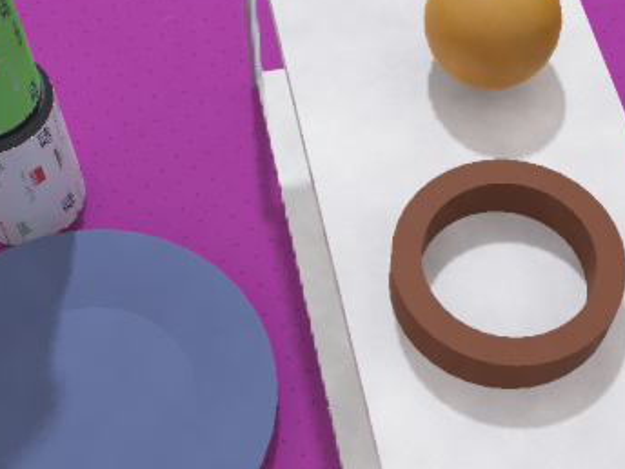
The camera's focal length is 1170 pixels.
The real-world distance between the plate seen at <79, 411> and the surface at <535, 11> is approximately 35.7 centimetres.
From the surface at <19, 108> to the surface at <48, 82> it is 3.8 centimetres.
From where the picture was taken, the surface at <549, 80> is about 57.8 centimetres away.
